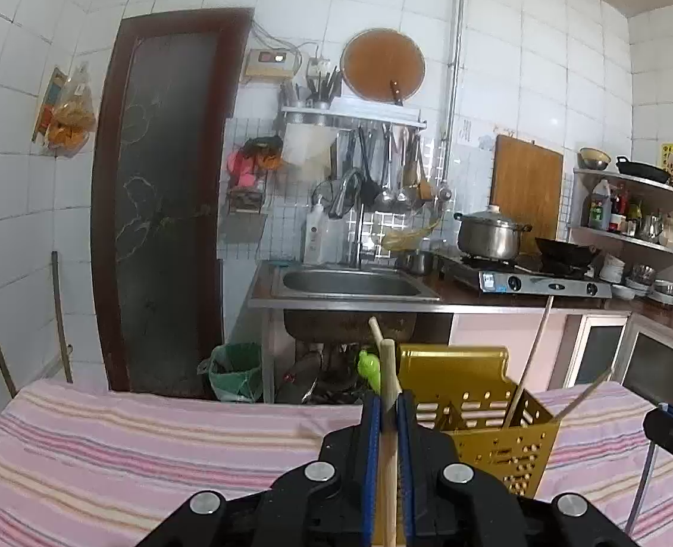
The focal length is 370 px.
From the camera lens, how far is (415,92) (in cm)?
147.0

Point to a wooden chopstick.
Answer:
(389, 503)

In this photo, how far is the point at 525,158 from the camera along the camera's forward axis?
1592mm

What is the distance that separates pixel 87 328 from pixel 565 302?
2.124 meters

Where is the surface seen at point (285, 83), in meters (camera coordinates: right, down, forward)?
(-0.232, -0.786, 1.373)

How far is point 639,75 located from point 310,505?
2.791m

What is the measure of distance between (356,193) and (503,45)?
113.8cm

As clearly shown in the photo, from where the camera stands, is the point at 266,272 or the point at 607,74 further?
the point at 607,74

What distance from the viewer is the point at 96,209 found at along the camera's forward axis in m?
1.400

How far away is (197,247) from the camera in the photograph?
1.516m

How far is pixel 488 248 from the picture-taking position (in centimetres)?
124.8

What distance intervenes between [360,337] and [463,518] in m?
1.091

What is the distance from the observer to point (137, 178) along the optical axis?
1.415 meters

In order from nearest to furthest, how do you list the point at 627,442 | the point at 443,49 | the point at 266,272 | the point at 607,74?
1. the point at 627,442
2. the point at 266,272
3. the point at 443,49
4. the point at 607,74

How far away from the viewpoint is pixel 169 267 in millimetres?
1520

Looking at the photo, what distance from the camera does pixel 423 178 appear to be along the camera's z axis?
1501 mm

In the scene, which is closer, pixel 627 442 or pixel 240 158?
pixel 627 442

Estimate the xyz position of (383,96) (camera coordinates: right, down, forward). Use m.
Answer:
(0.179, -0.771, 1.455)
